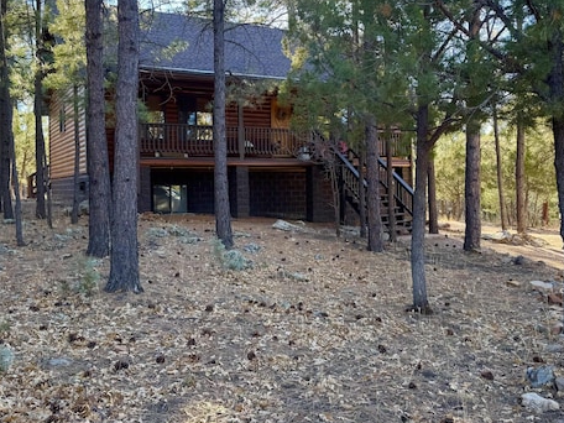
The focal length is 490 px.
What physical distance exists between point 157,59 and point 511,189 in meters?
22.0

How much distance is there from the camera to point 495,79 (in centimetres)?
462

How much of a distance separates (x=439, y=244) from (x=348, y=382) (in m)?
9.20

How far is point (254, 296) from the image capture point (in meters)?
6.24

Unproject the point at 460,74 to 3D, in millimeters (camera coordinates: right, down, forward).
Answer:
(1744, -1342, 4837)

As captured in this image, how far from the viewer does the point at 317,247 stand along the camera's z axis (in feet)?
34.3

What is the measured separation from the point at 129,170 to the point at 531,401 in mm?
4507

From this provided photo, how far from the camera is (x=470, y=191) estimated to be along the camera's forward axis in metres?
11.7

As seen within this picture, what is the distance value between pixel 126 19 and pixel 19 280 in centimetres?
351

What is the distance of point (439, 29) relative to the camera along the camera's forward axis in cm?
543

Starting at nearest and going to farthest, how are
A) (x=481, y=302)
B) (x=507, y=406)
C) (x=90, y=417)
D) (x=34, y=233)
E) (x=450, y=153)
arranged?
(x=90, y=417)
(x=507, y=406)
(x=481, y=302)
(x=34, y=233)
(x=450, y=153)

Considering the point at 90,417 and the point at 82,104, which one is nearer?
the point at 90,417

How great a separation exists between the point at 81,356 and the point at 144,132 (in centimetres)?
994

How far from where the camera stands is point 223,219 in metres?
9.20

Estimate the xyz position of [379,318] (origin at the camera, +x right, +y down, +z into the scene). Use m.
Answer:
(1.10, 1.22, 5.79)

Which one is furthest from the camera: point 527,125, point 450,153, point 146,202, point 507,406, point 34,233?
point 450,153

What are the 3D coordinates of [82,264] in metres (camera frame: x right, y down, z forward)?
(-2.77, 0.73, 6.72)

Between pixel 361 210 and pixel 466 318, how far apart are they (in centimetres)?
613

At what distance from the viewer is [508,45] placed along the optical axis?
14.2 ft

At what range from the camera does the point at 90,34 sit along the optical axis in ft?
24.1

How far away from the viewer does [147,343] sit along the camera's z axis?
443 centimetres

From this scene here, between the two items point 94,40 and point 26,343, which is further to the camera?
point 94,40

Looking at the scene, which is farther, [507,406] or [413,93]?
[413,93]
